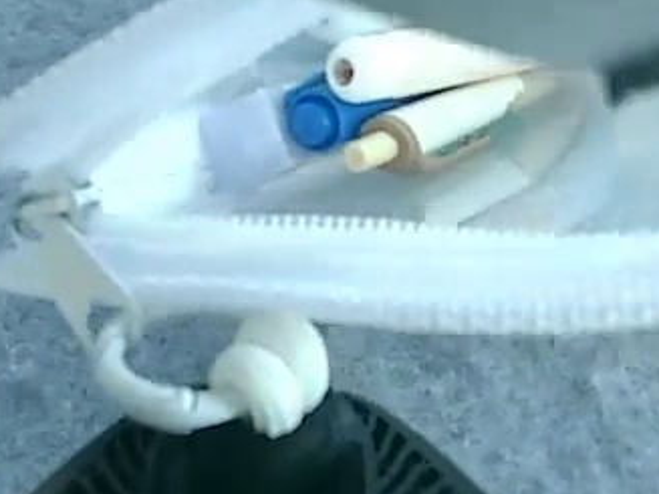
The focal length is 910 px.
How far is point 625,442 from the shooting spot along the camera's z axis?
24.4 centimetres

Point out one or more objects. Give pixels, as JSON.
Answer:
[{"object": "stationery", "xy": [402, 93]}]

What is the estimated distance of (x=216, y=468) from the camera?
114 millimetres

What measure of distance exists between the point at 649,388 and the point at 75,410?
0.154 meters

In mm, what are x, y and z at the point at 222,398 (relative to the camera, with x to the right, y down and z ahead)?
(-13, 19, 111)

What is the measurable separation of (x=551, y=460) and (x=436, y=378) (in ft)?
0.118

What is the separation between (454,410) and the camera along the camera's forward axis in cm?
23.7

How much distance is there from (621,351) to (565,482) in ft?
0.145

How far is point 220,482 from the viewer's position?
4.47 inches

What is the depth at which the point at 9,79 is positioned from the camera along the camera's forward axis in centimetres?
25.4

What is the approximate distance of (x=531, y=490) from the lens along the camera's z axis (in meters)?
0.231

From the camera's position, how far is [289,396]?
0.361 feet

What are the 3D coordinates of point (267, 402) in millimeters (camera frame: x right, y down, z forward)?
(-8, 19, 109)

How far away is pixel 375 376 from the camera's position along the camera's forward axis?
0.236 meters
